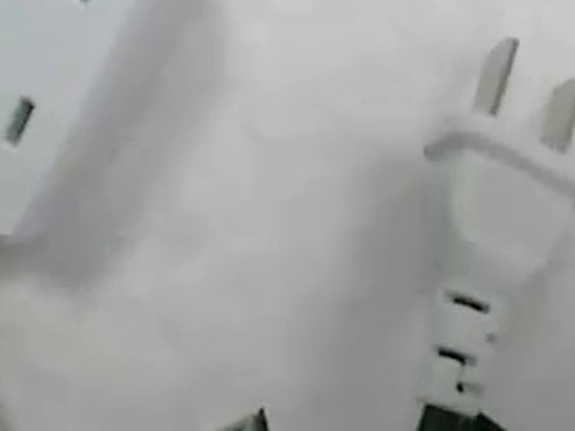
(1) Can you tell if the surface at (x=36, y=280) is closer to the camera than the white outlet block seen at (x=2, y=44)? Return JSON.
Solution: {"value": false}
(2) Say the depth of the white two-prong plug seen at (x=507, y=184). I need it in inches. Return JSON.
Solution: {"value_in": 5.0}
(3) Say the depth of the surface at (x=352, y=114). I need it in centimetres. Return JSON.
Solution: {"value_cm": 13.6}
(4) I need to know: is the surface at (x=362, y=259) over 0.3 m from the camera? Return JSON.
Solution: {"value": false}
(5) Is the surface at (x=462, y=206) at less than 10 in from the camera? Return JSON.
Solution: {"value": true}
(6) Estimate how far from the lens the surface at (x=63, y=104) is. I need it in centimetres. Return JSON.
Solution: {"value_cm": 12.1}
